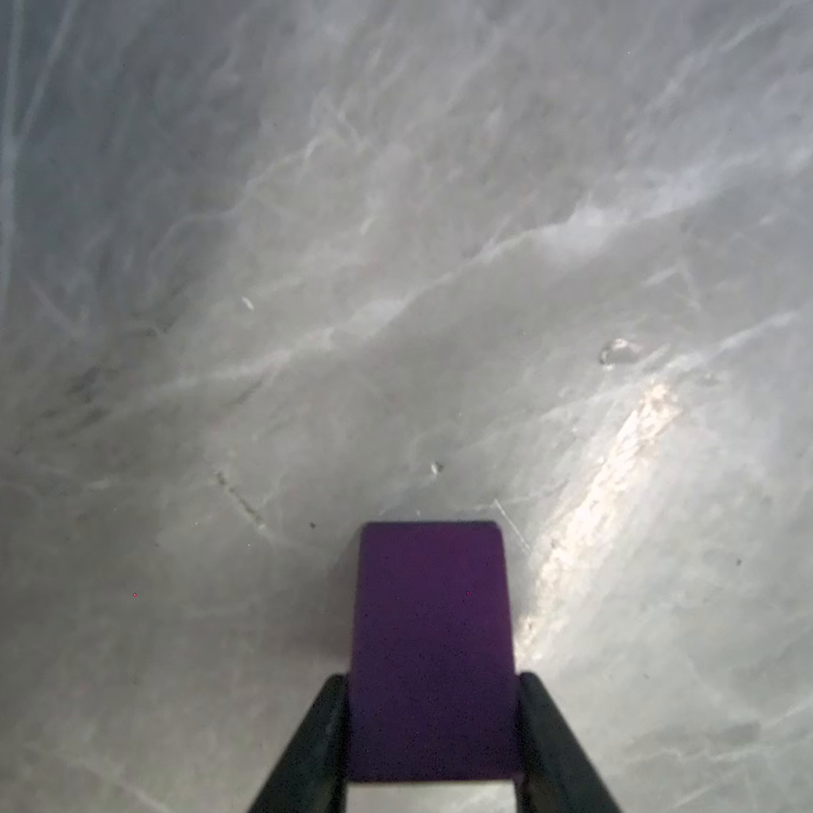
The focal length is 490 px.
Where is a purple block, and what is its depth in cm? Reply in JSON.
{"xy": [433, 681], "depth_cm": 8.5}
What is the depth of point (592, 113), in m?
0.087
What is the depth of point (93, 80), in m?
0.084
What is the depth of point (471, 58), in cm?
8.4
